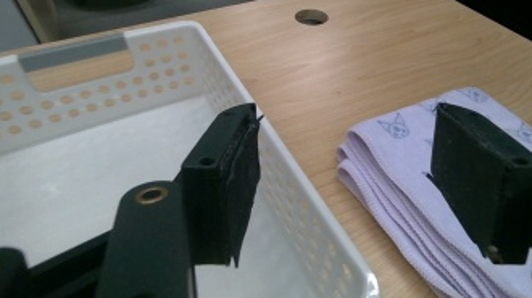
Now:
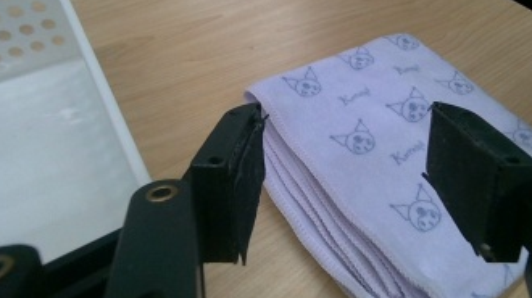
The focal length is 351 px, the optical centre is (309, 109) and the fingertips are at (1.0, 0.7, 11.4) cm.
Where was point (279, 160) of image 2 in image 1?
[380, 189]
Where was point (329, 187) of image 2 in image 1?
[428, 214]
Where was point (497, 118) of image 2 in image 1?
out of view
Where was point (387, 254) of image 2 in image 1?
[485, 271]
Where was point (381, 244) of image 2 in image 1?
[479, 262]
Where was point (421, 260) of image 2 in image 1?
[512, 279]
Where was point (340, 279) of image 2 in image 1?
[445, 290]
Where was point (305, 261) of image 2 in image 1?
[408, 275]
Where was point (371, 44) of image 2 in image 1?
[447, 95]
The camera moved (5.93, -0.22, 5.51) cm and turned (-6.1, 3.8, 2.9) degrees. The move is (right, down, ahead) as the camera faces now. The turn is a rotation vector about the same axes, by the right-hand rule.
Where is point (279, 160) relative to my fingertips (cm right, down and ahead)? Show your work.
In image 1: (380, 189)
Lens distortion: small
Corrected for the turn = (380, 189) rotated by (6.1, -3.8, -2.9) degrees = (358, 147)
Parallax in x = 358 - 279 = 79 px
Pixels from centre = 358 - 309 = 49 px
Depth = (focal length * move right - pixels from centre * move ahead) / parallax = (351 * 5.93 - 49 * 5.51) / 79 = (2081.43 - 269.99) / 79 = 1811.44 / 79 = 22.9 cm
Right of the camera = (x - centre x) * depth / focal length = (279 - 309) * 22.9 / 351 = -2.0 cm
Down from the camera = (y - centre y) * depth / focal length = (160 - 109) * 22.9 / 351 = 3.3 cm
From the fingertips = (right, down, depth) - fingertips = (-2.0, 3.3, 22.9) - (1.0, 0.7, 11.4) = (-3.0, 2.6, 11.5) cm
Would the fingertips close on that exact spot? no
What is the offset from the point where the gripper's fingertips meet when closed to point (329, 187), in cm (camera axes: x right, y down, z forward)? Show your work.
In image 1: (428, 214)
Lens distortion: small
Corrected for the turn = (428, 214) rotated by (6.1, -3.8, -2.9) degrees = (404, 167)
Parallax in x = 404 - 329 = 75 px
Pixels from centre = 404 - 309 = 95 px
Depth = (focal length * move right - pixels from centre * move ahead) / parallax = (351 * 5.93 - 95 * 5.51) / 75 = (2081.43 - 523.45) / 75 = 1557.98 / 75 = 20.8 cm
Right of the camera = (x - centre x) * depth / focal length = (329 - 309) * 20.8 / 351 = 1.2 cm
Down from the camera = (y - centre y) * depth / focal length = (187 - 109) * 20.8 / 351 = 4.6 cm
From the fingertips = (right, down, depth) - fingertips = (1.2, 4.6, 20.8) - (1.0, 0.7, 11.4) = (0.2, 3.9, 9.4) cm
Would the fingertips close on that exact spot? no
